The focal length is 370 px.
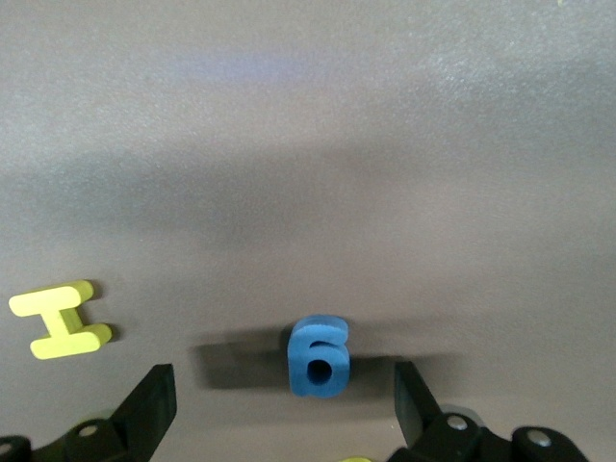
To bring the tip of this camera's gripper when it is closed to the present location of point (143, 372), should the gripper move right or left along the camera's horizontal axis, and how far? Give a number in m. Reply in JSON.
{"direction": "left", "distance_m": 0.062}

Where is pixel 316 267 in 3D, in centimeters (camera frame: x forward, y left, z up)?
(13.9, -0.2, -1.3)

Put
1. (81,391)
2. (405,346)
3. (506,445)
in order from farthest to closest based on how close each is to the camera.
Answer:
1. (81,391)
2. (405,346)
3. (506,445)

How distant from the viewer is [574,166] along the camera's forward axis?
0.120 metres

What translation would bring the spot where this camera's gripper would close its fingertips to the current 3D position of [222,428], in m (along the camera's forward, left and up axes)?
(0.002, 0.028, -0.028)

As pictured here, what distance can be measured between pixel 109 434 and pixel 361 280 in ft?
0.300

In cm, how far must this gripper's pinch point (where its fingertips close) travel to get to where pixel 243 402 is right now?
2.3

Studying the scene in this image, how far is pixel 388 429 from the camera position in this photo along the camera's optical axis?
0.515 ft

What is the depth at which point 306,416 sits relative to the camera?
15.9 centimetres

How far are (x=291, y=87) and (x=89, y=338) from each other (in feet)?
0.411

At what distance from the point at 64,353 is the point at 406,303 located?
0.140 m

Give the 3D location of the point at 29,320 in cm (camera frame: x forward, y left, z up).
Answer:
(15.9, 12.1, -3.8)

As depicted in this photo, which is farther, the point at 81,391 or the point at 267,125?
the point at 81,391

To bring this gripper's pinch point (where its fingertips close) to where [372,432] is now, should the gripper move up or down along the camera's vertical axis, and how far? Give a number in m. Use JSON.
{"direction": "down", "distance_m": 0.026}

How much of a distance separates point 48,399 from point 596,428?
236 mm

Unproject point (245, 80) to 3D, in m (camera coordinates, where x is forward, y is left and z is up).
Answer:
(0.123, 0.021, 0.050)

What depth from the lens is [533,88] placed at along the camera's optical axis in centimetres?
11.5

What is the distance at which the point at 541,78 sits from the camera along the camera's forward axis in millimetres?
114

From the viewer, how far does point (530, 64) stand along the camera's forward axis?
0.113m

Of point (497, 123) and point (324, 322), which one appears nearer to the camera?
point (497, 123)

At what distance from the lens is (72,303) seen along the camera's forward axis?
0.475ft

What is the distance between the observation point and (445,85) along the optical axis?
11.7 centimetres

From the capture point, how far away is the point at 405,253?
0.441 feet

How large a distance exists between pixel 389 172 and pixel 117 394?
151mm

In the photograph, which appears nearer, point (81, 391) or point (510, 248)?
point (510, 248)

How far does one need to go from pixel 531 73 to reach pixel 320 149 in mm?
70

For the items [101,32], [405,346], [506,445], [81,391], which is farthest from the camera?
[81,391]
